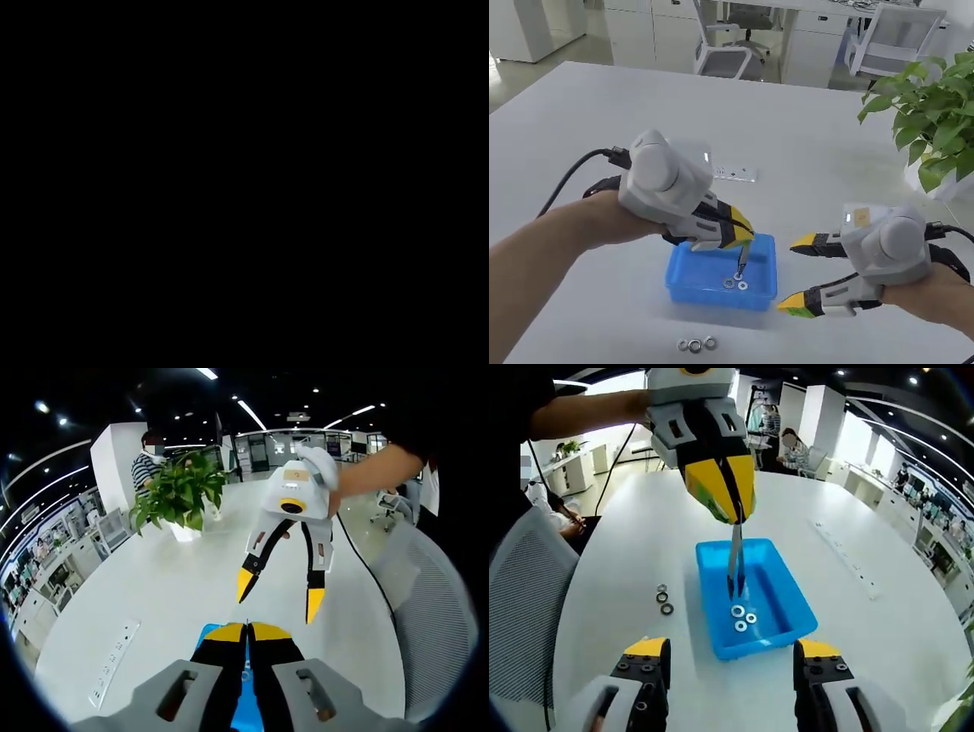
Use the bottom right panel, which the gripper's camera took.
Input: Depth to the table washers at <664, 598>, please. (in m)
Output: 0.243
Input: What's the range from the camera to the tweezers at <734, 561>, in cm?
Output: 13.9
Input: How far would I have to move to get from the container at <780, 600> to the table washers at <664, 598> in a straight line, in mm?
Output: 171
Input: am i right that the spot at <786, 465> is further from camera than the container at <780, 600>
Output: yes
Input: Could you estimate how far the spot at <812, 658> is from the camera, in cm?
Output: 10.3
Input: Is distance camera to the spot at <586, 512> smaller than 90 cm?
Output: no
